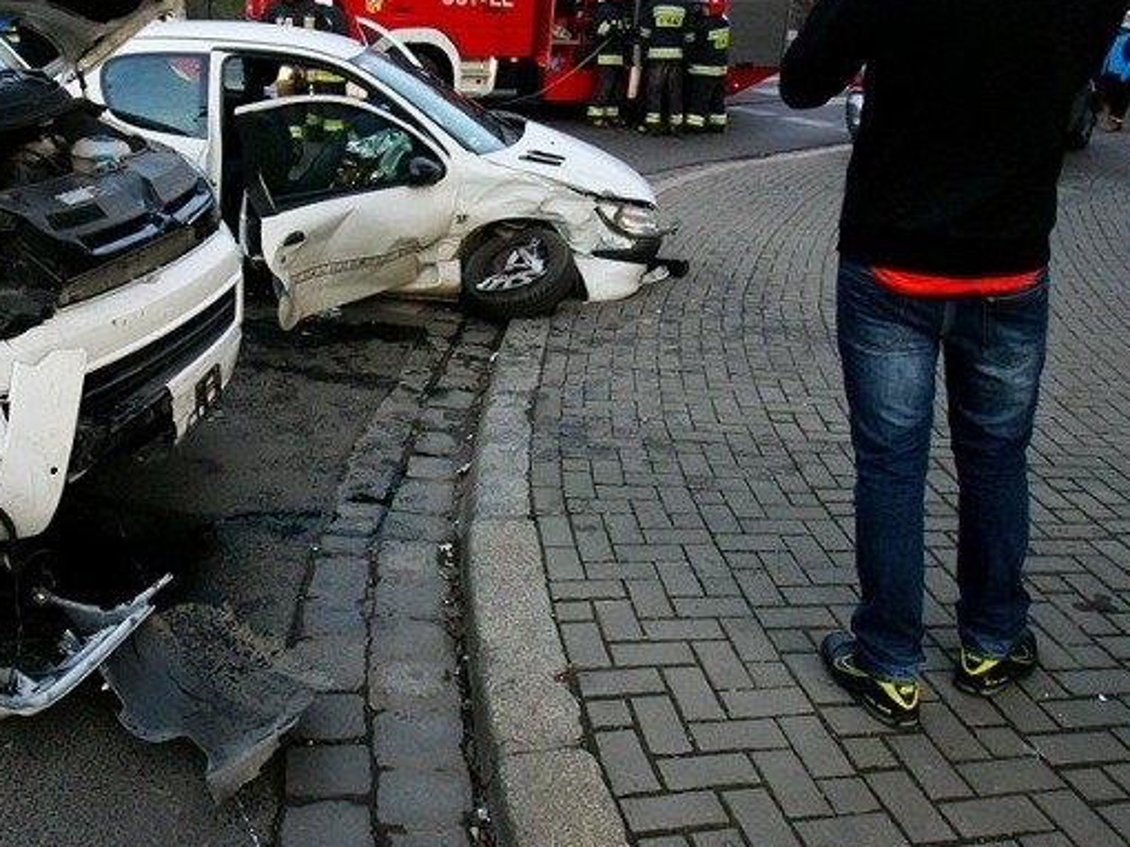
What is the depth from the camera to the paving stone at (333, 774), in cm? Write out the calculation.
Edges: (285, 774), (370, 769)
Real span across the view ≈ 21.4 cm
Apparent span = √((370 - 285)² + (774 - 769)²) = 85 px
Focal length ≈ 1120 px
Distance from the camera = focal length · real span / apparent span = 1120 · 21.4 / 85 = 282.0 cm
